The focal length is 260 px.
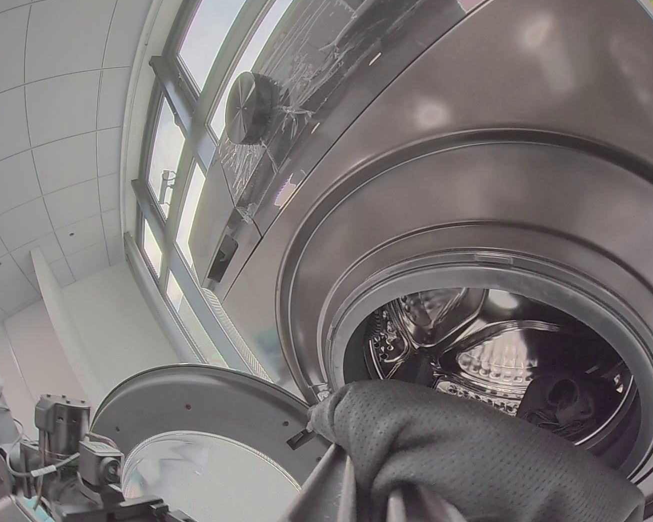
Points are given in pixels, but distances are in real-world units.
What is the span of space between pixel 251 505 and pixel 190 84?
2225 millimetres

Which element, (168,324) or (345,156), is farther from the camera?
(168,324)

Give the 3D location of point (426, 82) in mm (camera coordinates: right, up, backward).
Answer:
(50, 98, -121)

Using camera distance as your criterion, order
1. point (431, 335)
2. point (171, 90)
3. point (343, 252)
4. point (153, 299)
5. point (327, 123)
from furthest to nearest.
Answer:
point (153, 299), point (171, 90), point (431, 335), point (343, 252), point (327, 123)

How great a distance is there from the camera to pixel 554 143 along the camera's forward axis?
9.3 cm

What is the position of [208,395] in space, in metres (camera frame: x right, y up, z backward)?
(-0.153, -0.163, -0.289)

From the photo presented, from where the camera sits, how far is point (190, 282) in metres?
2.704

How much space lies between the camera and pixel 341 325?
233mm

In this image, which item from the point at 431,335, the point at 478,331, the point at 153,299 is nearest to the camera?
the point at 478,331

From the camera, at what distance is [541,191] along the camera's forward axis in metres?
0.107

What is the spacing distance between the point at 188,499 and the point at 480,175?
0.481 metres

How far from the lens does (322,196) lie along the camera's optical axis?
195mm

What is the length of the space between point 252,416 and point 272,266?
192mm

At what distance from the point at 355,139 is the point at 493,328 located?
42.9 cm

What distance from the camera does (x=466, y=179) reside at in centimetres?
13.2

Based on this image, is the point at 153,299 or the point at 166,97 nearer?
the point at 166,97

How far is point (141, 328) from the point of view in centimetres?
329.7

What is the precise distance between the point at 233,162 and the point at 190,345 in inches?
153.78

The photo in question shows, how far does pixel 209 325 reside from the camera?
2.651 m

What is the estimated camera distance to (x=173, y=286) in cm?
321.7

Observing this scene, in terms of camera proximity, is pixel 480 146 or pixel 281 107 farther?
pixel 281 107

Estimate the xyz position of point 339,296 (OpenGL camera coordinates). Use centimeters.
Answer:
(1.2, -3.1, -23.2)

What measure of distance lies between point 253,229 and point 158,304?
391.2 centimetres
